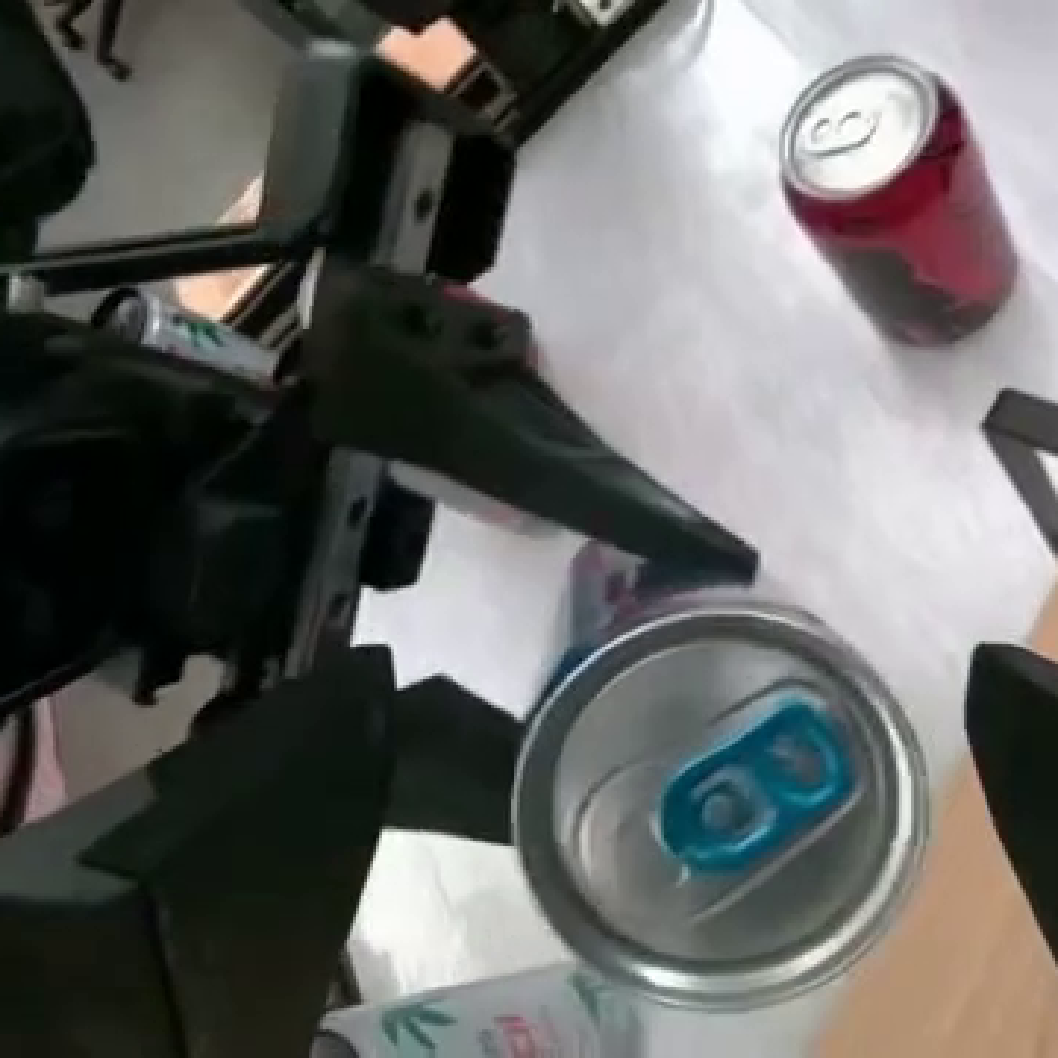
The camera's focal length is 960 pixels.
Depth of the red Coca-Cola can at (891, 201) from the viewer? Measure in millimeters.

approx. 311mm

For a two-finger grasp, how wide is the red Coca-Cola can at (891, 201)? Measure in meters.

approx. 0.060m

